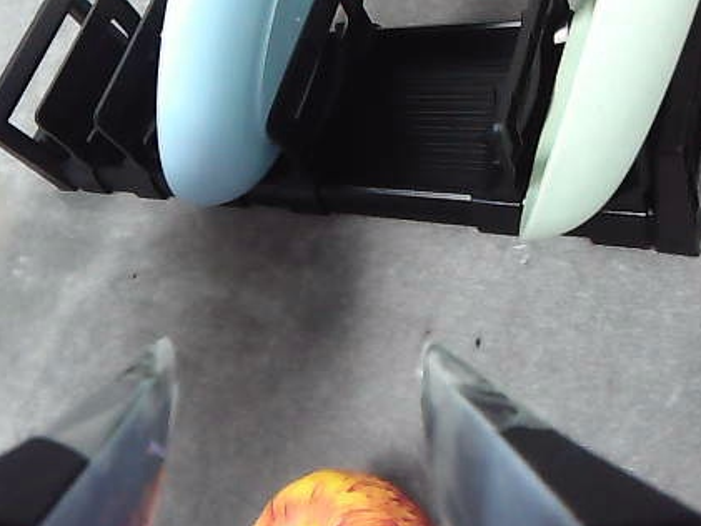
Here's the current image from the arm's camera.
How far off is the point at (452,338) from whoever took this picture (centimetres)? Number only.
34.4

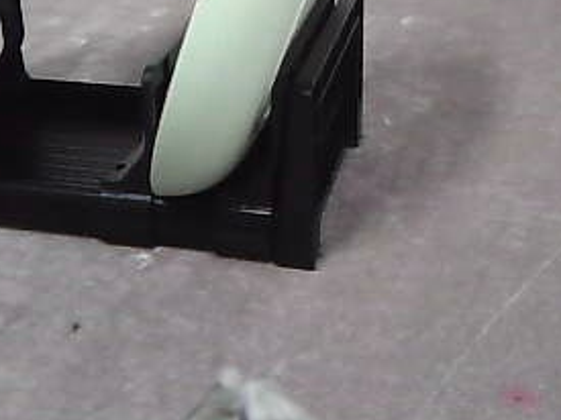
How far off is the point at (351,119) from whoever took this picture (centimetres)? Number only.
44.6

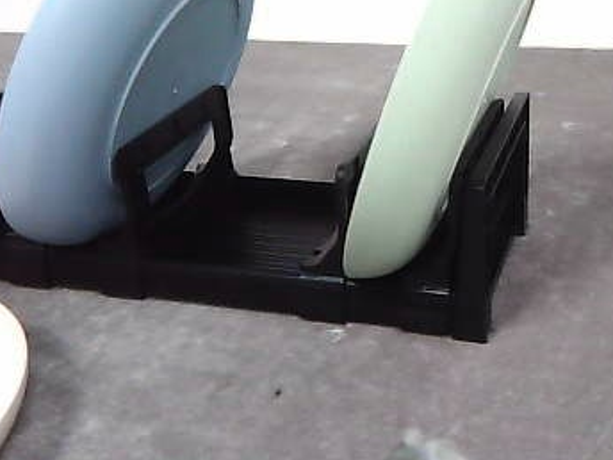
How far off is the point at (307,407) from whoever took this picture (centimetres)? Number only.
33.1

